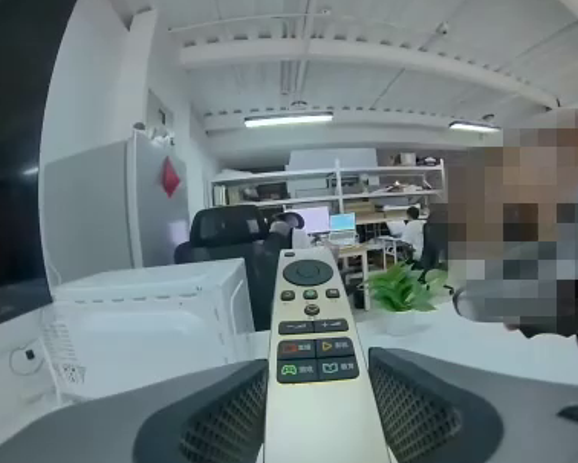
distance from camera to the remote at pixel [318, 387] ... 0.09 metres
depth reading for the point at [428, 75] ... 2.38 metres
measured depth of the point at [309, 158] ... 4.06 metres
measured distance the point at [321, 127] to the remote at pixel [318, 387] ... 4.27 metres
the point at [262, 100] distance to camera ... 3.19 metres
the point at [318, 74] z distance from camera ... 2.55 metres
